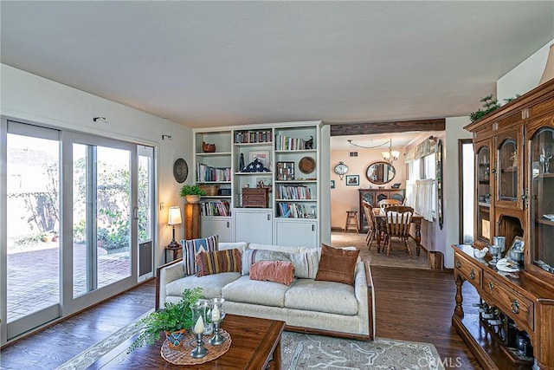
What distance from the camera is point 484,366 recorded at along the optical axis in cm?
225

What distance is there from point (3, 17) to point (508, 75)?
400 cm

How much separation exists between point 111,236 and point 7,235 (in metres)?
1.24

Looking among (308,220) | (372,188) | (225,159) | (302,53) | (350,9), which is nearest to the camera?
(350,9)

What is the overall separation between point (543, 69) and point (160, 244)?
16.2 feet

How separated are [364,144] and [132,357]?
755cm

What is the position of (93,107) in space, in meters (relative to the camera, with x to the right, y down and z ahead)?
(-2.17, -0.91, 3.46)

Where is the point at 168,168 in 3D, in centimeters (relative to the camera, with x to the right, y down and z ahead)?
(-179, -27, 483)

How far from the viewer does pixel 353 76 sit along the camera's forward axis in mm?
2846

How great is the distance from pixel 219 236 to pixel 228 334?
3516 mm

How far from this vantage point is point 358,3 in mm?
1672

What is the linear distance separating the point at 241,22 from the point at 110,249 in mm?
3368

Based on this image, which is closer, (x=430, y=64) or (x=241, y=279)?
(x=430, y=64)

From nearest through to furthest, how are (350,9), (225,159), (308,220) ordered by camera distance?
(350,9) → (308,220) → (225,159)

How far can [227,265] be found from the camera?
339cm

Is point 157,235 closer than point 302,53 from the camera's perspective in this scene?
No

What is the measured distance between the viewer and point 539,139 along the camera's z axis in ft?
6.07

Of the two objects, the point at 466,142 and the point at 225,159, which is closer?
the point at 466,142

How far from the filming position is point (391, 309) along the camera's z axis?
133 inches

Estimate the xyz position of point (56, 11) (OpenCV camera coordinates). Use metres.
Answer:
(-1.34, -1.05, 1.78)

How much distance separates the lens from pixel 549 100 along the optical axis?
1712 millimetres

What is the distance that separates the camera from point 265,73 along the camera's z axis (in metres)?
2.76

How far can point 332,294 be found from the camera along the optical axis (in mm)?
2713
